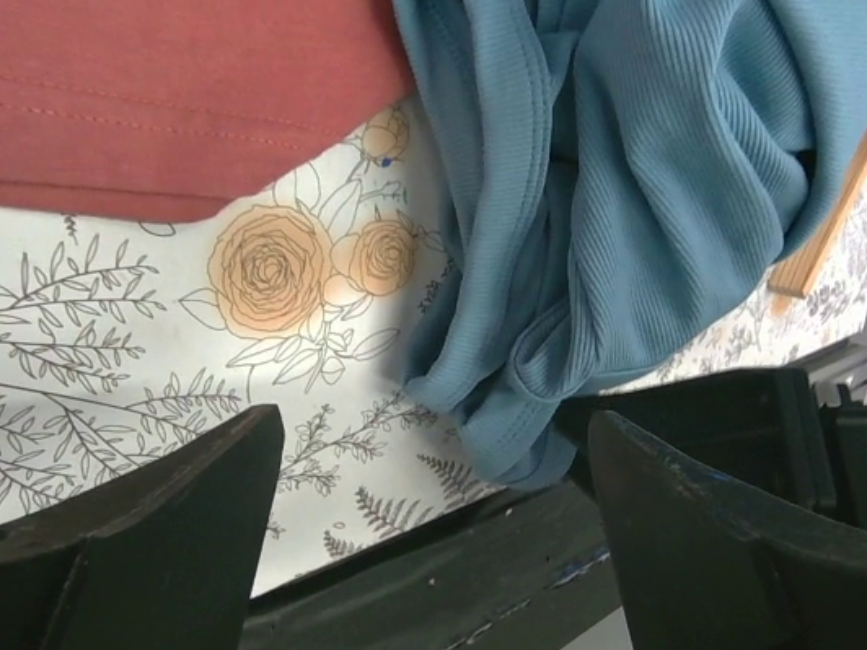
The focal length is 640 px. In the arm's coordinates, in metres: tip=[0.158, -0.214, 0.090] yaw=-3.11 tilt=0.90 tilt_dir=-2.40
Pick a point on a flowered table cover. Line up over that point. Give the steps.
Flowered table cover: at (95, 341)
Spot straight below the gripper: (275, 349)
Error right in the picture ≈ -0.050 m
Error up in the picture ≈ 0.014 m
Picture right, in the arm's axes = (cos(yaw), sin(yaw)) = (cos(-3.11), sin(-3.11)) = (-1.000, -0.032)
Picture up, in the arm's axes = (-sin(yaw), cos(yaw)) = (0.032, -1.000)
Move = error right × picture right + error up × picture up = -0.050 × (-1.000, -0.032) + 0.014 × (0.032, -1.000) = (0.050, -0.012) m
New position = tip + move = (0.158, -0.214) + (0.050, -0.012) = (0.208, -0.226) m
Length of the move = √(0.050² + (-0.012)²) = 0.051 m
Already lined up (within 0.02 m)? 0.051 ≥ 0.02, so no
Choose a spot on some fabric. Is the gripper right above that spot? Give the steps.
Fabric: at (649, 113)
Spot straight below the gripper: (275, 349)
Error right in the picture ≈ 0.061 m
Error up in the picture ≈ 0.069 m
Picture right, in the arm's axes = (cos(yaw), sin(yaw)) = (cos(-3.11), sin(-3.11)) = (-1.000, -0.032)
Picture up, in the arm's axes = (-sin(yaw), cos(yaw)) = (0.032, -1.000)
Move = error right × picture right + error up × picture up = 0.061 × (-1.000, -0.032) + 0.069 × (0.032, -1.000) = (-0.059, -0.071) m
New position = tip + move = (0.158, -0.214) + (-0.059, -0.071) = (0.099, -0.285) m
Length of the move = √((-0.059)² + (-0.071)²) = 0.092 m
Lined up (within 0.02 m)? 0.092 ≥ 0.02, so no
